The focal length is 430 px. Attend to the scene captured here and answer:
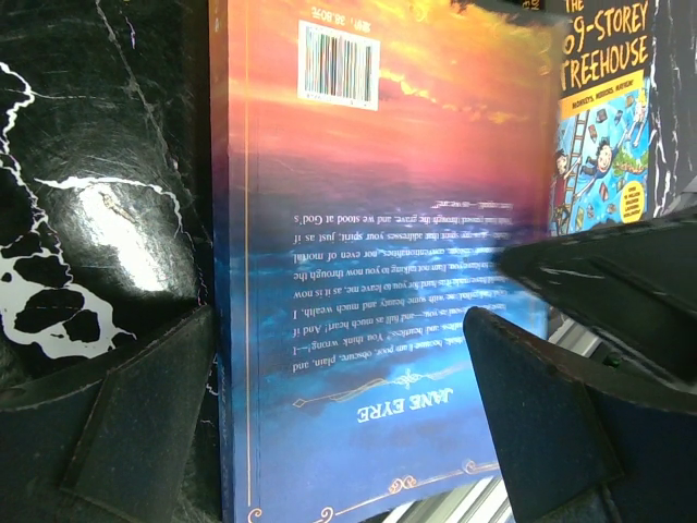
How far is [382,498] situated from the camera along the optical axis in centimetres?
17.1

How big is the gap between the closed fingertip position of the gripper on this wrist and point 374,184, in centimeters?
5.0

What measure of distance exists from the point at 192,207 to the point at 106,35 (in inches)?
2.17

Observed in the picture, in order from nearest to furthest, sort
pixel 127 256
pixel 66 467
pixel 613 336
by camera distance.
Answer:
pixel 66 467, pixel 127 256, pixel 613 336

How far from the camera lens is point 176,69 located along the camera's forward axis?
13.5cm

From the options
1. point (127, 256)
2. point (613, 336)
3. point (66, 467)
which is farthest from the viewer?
point (613, 336)

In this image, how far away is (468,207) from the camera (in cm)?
17.9

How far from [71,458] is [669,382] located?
169 millimetres

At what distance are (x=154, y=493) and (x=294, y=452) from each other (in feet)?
0.193

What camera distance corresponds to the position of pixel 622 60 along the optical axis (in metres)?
0.273

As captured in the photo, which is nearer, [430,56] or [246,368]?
[246,368]

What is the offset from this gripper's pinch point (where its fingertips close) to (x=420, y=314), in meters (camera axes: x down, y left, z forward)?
(0.000, -0.030, 0.022)

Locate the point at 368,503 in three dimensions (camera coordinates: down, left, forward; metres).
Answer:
(0.095, -0.007, 0.168)

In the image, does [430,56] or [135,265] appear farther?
[430,56]

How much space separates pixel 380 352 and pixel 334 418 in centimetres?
3.0

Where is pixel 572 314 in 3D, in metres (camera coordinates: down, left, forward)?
(0.019, -0.088, 0.166)

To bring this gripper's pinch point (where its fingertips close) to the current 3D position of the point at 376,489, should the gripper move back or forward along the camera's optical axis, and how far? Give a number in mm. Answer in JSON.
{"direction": "forward", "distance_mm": 20}

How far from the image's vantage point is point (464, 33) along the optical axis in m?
0.167

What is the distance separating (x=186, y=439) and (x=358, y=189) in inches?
3.77

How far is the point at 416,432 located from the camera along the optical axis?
0.175 m

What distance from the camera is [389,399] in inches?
6.59

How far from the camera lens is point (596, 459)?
75 millimetres

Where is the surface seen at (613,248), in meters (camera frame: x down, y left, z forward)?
(-0.006, -0.099, 0.159)

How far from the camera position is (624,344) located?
15.4 centimetres

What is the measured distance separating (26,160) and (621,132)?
329 mm

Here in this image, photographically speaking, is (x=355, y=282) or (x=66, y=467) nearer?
(x=66, y=467)

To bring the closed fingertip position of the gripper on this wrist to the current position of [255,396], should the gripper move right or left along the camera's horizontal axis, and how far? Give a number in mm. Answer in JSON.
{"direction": "left", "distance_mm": 29}
